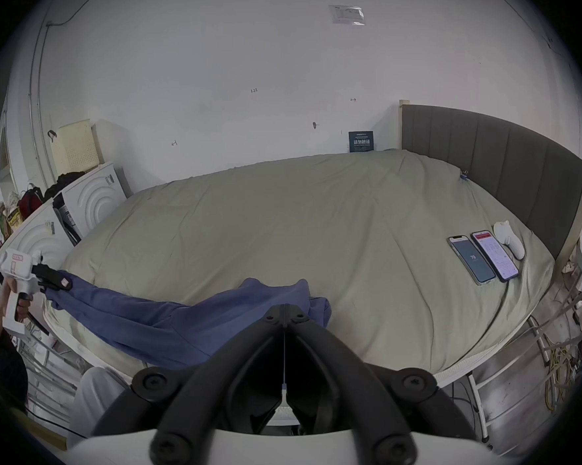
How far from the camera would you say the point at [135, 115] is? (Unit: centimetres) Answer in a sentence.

From the look of it, the point at [135, 115] is 89.4 cm from the camera.

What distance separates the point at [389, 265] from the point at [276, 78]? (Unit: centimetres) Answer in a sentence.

As the crow flies, the point at [389, 265] to the point at [276, 78] is 116.4 cm.

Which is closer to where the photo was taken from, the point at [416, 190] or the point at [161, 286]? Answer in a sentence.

Of the point at [416, 190] and the point at [161, 286], nearest the camera position is the point at [161, 286].

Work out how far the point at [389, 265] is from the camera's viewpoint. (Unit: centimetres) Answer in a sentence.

From the look of it, the point at [389, 265] is 32.3 cm from the camera.

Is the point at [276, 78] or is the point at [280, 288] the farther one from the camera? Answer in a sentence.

Of the point at [276, 78] and the point at [280, 288], the camera is farther from the point at [276, 78].

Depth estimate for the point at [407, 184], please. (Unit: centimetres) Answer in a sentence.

The z-distance from the camera to the point at [407, 184] is 56.2 cm.

